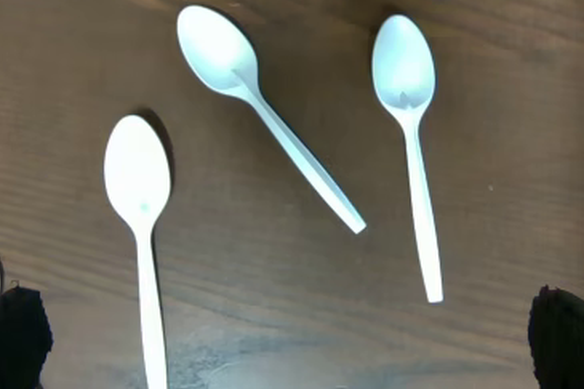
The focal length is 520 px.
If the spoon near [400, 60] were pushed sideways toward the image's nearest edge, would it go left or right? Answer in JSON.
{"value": "right"}

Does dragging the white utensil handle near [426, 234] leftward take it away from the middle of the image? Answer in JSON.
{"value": "no"}

